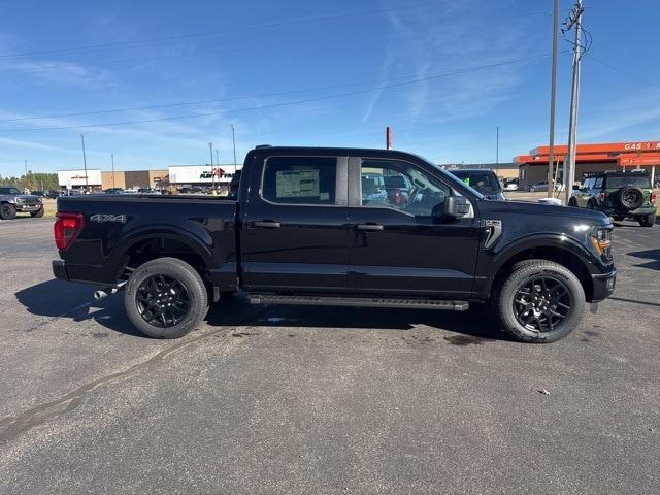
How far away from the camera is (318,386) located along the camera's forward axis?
375 cm

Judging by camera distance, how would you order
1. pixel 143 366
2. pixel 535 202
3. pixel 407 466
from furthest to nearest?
pixel 535 202, pixel 143 366, pixel 407 466

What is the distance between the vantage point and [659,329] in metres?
5.09

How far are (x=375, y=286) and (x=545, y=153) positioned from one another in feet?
179

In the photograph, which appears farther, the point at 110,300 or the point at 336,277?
the point at 110,300

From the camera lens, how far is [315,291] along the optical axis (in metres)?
4.81

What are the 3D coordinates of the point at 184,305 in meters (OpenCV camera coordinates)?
(-1.54, 0.61, 4.86)

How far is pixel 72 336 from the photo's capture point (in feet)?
16.3

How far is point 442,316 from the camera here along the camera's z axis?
18.6 feet

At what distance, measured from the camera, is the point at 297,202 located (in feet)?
15.3

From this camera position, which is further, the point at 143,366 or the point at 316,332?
the point at 316,332

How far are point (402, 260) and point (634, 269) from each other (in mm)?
6026

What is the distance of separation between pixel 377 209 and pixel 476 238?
3.30 ft

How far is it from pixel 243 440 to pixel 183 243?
2.56 metres

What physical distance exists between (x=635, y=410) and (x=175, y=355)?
385 centimetres

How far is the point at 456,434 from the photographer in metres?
3.05

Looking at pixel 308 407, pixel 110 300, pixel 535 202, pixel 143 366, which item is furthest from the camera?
pixel 110 300

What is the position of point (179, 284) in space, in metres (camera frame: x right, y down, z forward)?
(-1.57, 0.38, 4.83)

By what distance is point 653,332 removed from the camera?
4988mm

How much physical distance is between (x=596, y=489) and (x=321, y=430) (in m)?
1.62

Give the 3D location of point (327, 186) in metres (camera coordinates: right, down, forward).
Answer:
(-0.03, -0.62, 4.68)

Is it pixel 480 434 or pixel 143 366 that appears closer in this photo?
pixel 480 434

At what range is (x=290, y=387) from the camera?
373 cm
